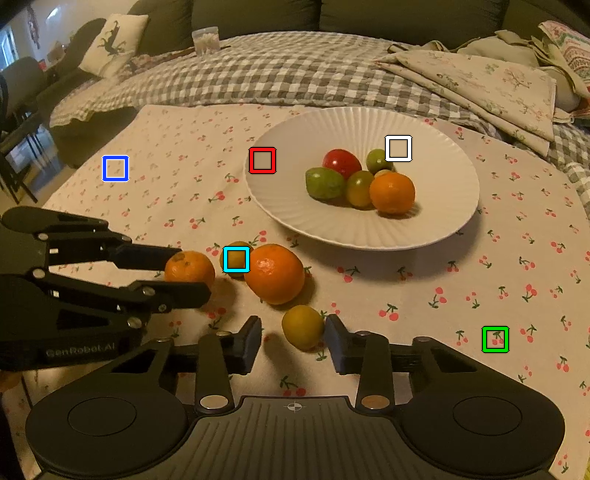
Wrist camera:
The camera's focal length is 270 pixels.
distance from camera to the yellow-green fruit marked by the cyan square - 19.9 cm
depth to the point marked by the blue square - 36.2 cm
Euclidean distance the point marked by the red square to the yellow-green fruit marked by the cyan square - 10.4 cm
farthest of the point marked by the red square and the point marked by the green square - The point marked by the red square
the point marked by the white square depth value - 26.5 cm
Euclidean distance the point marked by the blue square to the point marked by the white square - 41.7 cm
